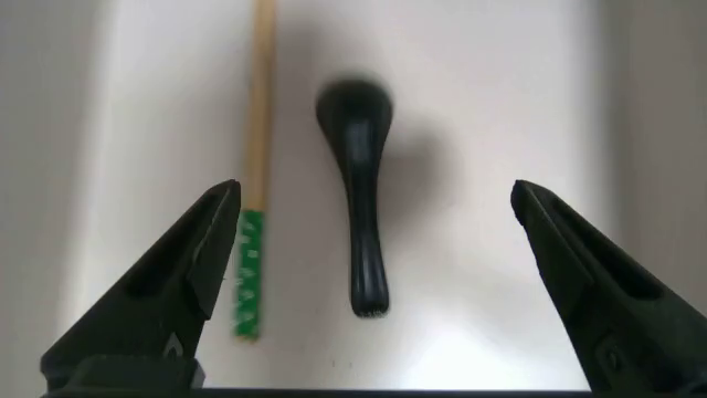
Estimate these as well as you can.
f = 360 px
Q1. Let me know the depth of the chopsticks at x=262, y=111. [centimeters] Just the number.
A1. 22.3

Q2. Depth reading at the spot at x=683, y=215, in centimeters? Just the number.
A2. 17.6

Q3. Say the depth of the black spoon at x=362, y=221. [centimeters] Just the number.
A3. 20.5

